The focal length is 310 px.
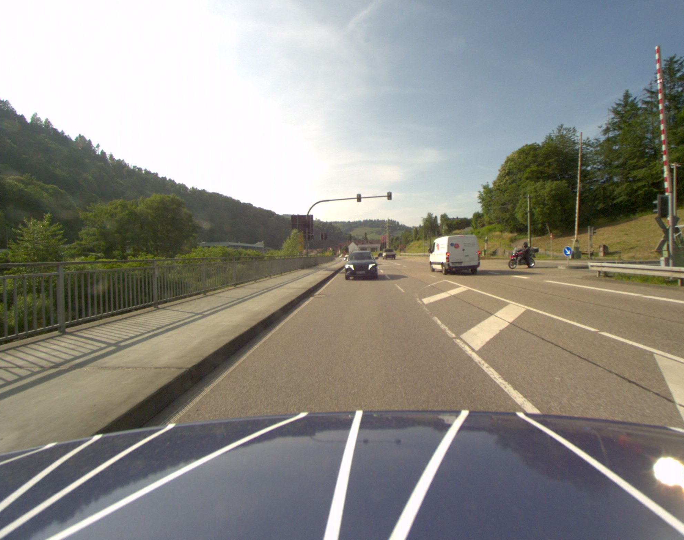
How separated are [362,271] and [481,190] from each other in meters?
55.7

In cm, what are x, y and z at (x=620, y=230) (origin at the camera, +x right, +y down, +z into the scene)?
(3397, -481, 3591)

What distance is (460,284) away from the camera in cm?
1343

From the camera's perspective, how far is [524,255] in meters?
20.7

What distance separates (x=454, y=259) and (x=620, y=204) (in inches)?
1868

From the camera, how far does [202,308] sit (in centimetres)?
818

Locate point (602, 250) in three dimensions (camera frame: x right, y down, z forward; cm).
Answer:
(2764, -209, 3153)

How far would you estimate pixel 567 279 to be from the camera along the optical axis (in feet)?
43.3

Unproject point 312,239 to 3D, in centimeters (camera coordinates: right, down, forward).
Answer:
(-279, -301, 3087)

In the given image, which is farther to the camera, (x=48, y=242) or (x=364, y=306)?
(x=48, y=242)

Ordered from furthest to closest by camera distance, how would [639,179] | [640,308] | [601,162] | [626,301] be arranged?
[601,162] → [639,179] → [626,301] → [640,308]

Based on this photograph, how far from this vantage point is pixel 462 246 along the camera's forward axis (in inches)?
635

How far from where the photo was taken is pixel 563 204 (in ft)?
145

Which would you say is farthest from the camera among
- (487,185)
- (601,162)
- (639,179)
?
(487,185)

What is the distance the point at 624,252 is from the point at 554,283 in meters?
27.2

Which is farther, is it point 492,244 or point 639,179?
point 492,244

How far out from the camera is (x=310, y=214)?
30409mm

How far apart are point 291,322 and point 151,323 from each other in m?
2.95

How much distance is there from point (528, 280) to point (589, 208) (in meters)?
49.5

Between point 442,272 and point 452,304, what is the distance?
1190cm

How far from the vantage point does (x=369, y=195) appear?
29.8 m

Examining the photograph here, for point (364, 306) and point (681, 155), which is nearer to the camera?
point (364, 306)

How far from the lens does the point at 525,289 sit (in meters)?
10.9
